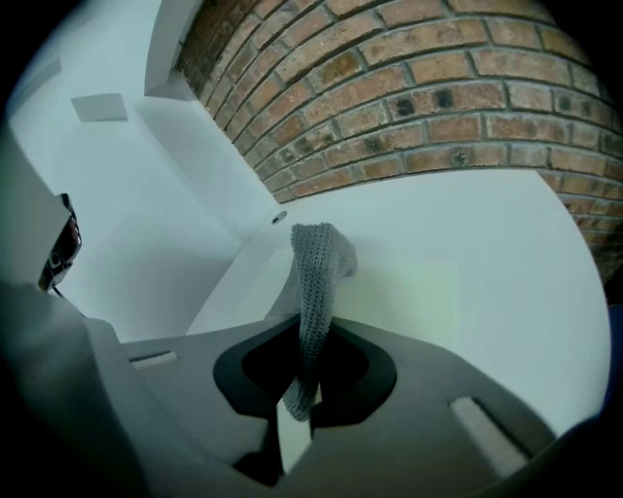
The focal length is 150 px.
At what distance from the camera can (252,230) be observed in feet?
1.777

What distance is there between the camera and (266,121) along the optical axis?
0.324m

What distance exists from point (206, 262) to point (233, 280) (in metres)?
0.136

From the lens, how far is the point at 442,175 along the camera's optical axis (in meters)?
0.239

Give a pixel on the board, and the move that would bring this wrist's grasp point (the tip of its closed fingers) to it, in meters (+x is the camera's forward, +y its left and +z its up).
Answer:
[409,293], offset (0.051, -0.124, -0.006)

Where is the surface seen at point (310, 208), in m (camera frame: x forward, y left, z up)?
(0.431, 0.012, 0.111)

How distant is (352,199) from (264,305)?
0.312 m

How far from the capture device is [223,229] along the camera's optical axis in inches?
18.21

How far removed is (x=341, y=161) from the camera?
0.348 metres

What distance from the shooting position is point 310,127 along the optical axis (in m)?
0.304

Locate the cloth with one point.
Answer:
(313, 283)

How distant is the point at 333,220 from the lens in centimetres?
33.4

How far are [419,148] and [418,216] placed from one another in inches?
6.40

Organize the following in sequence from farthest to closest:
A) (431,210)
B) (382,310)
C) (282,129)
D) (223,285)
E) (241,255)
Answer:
(241,255)
(223,285)
(282,129)
(431,210)
(382,310)

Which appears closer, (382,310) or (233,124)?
(382,310)

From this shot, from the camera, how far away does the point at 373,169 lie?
327mm

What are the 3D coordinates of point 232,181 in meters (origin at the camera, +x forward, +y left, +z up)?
(0.465, 0.295, 0.232)

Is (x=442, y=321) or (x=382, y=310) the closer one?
(x=442, y=321)

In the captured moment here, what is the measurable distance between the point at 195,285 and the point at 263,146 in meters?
0.503
